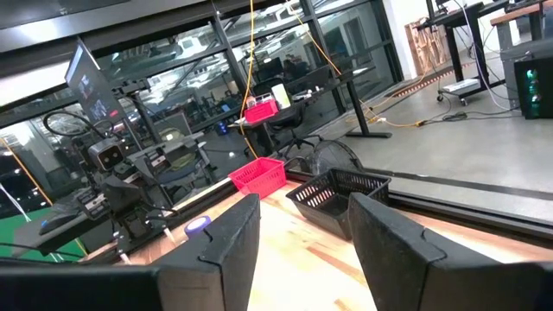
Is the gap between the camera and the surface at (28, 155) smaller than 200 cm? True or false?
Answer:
false
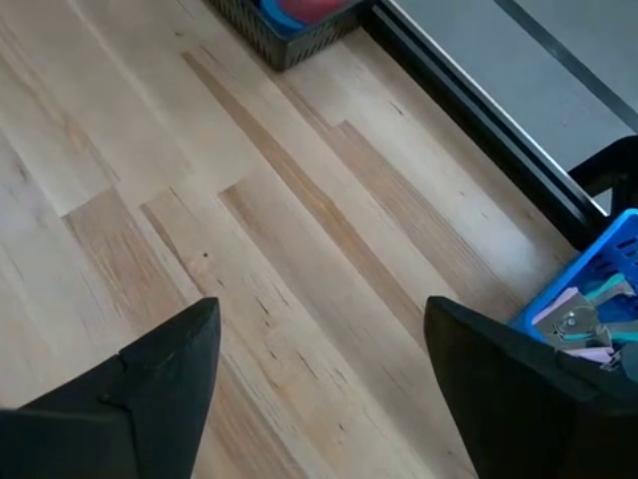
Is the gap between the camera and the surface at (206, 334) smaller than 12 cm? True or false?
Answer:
true
